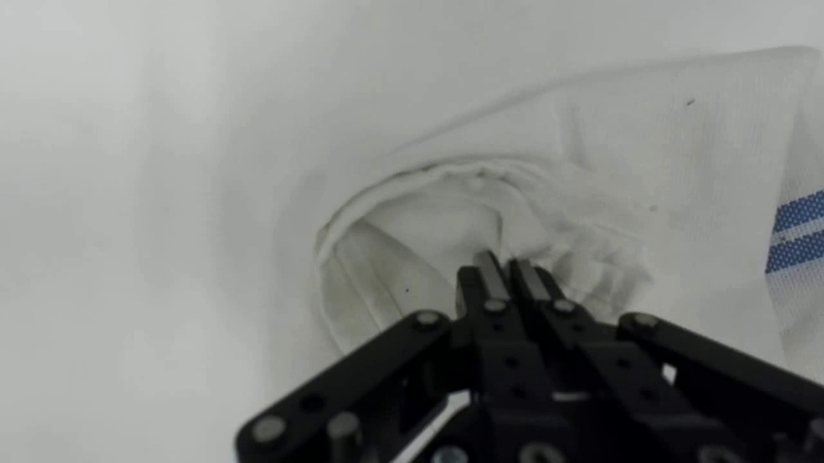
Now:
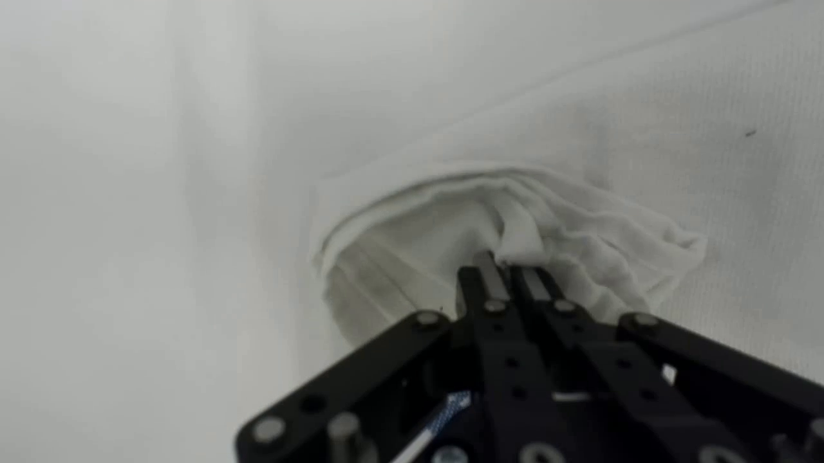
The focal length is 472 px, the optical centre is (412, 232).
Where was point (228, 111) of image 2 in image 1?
[42, 384]
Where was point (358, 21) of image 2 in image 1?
[132, 344]
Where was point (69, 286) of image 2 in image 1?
out of view
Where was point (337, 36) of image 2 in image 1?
[119, 350]
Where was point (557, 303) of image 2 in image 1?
on the gripper
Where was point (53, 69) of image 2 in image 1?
out of view
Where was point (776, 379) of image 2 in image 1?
on the gripper
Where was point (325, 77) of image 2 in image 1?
[112, 372]
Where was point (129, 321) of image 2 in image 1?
out of view
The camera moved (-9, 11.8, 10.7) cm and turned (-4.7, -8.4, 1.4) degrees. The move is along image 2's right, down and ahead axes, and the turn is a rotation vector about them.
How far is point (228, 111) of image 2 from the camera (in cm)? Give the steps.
Same point in image 1: (42, 384)
Lens distortion: small
With the camera's turn undone = (42, 384) rotated by (4.7, 8.4, -1.4) degrees = (152, 337)
Shift in y = 337 - 111 = 226 px
Pixels from centre = 337 - 232 = 105 px
Depth = (focal length * move down - pixels from centre * move ahead) / shift = (472 * 11.8 - 105 * 10.7) / 226 = (5569.6 - 1123.5) / 226 = 4446.1 / 226 = 19.7 cm
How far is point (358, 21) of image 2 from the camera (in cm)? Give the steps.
Same point in image 1: (132, 344)
Lens distortion: small
With the camera's turn undone = (132, 344) rotated by (4.7, 8.4, -1.4) degrees = (224, 303)
Shift in y = 303 - 21 = 282 px
Pixels from centre = 303 - 232 = 71 px
Depth = (focal length * move down - pixels from centre * move ahead) / shift = (472 * 11.8 - 71 * 10.7) / 282 = (5569.6 - 759.7) / 282 = 4809.9 / 282 = 17.1 cm
